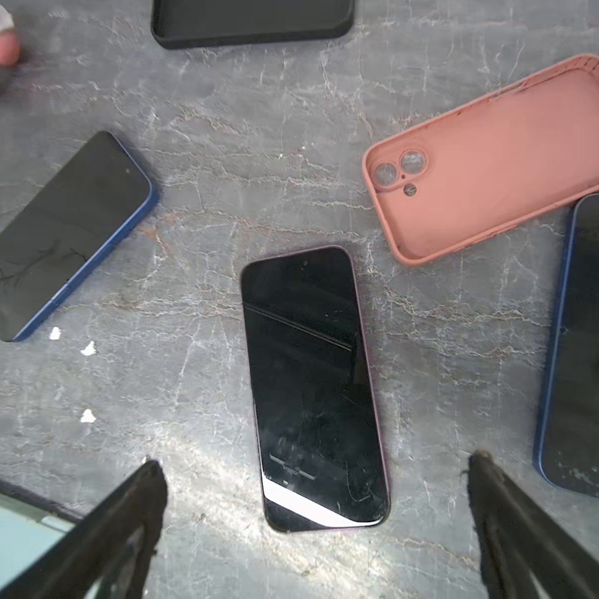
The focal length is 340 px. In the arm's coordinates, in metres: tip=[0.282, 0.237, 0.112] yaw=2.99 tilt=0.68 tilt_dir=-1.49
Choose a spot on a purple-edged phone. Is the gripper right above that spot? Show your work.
Purple-edged phone: pixel (312, 383)
Where the gripper would land: (342, 417)
Error right in the image ≈ -0.018 m
Error up in the image ≈ 0.018 m
Image right, in the arm's axes = (cos(yaw), sin(yaw)) = (cos(2.99), sin(2.99)) = (-0.989, 0.151)
Image up, in the arm's axes = (-sin(yaw), cos(yaw)) = (-0.151, -0.989)
Move = error right × image right + error up × image up = -0.018 × (-0.989, 0.151) + 0.018 × (-0.151, -0.989) = (0.015, -0.021) m
Goal = tip + move = (0.282, 0.237) + (0.015, -0.021) = (0.297, 0.216) m
Length of the move = √(0.015² + (-0.021)²) = 0.026 m
Lined up (within 0.02 m)? 0.026 ≥ 0.02, so no
